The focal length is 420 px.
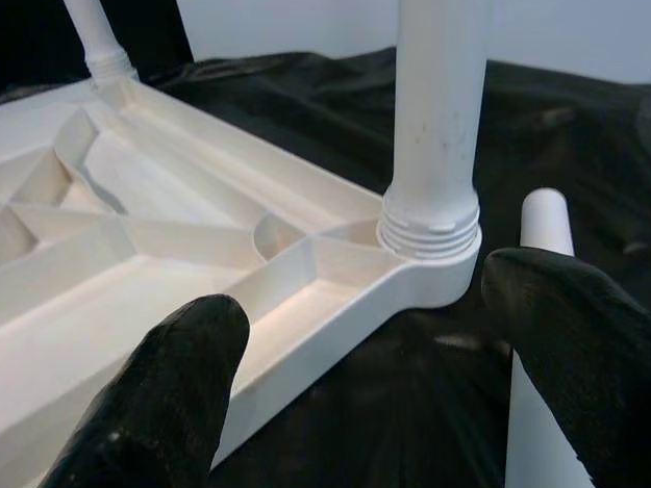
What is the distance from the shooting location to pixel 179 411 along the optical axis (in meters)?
0.067

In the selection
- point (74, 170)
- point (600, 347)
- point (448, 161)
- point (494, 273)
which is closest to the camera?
point (600, 347)

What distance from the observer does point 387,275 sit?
184 millimetres

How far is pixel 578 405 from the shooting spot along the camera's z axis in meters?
0.071

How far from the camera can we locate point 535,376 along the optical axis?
0.084 metres

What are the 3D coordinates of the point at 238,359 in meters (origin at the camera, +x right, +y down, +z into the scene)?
(-0.020, 0.027, 0.097)

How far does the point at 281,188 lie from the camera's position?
0.281 metres

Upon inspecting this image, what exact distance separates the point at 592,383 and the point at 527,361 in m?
0.021

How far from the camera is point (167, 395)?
0.065 metres

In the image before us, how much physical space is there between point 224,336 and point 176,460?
0.093 ft

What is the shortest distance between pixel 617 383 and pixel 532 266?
27mm

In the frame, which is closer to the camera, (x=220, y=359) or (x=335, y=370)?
(x=220, y=359)

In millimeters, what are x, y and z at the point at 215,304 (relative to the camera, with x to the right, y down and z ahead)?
(-24, 13, 93)

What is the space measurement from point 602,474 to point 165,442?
0.068 m

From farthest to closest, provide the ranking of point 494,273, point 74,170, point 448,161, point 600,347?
point 74,170 → point 448,161 → point 494,273 → point 600,347

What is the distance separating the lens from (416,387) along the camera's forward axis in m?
0.178

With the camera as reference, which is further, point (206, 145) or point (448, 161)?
point (206, 145)

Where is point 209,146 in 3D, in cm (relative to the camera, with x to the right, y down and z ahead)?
(-9.3, -7.9, 33.8)

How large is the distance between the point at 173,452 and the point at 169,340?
1.8cm

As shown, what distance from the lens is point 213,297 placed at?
0.319ft

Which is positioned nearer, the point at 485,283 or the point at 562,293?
the point at 562,293

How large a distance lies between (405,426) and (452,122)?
4.65 inches

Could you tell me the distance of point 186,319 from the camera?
0.083 m
